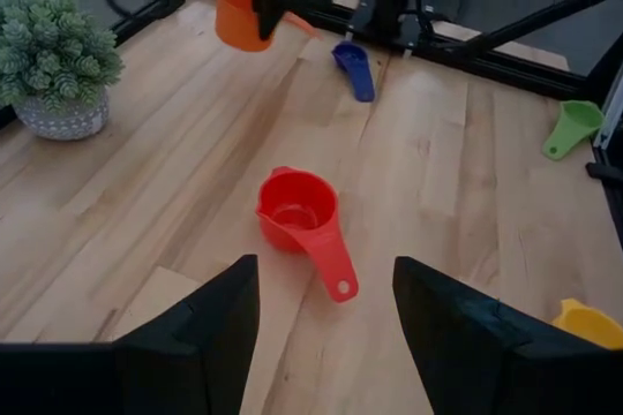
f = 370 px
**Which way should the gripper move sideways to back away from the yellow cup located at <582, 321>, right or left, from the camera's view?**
left

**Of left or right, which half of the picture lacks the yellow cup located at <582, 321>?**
left

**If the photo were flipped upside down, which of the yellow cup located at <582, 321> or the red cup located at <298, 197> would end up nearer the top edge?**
the yellow cup

